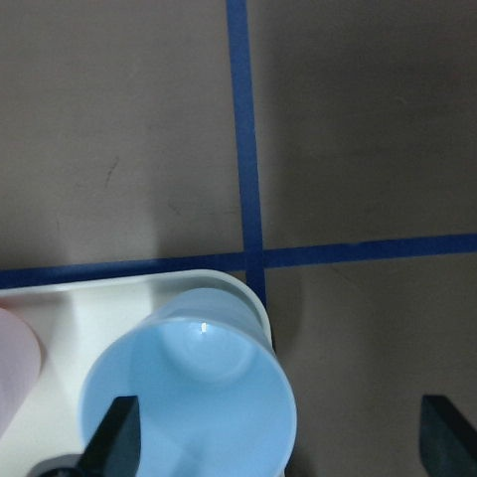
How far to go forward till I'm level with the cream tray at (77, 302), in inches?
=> ~2.3 in
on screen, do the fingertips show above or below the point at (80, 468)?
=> Above
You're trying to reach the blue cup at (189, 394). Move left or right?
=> Left
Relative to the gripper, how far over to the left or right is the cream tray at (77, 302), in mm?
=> Left: 94 mm
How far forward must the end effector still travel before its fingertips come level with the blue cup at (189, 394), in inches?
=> ~1.7 in
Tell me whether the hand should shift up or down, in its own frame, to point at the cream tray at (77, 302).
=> Up
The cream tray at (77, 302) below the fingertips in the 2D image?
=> No
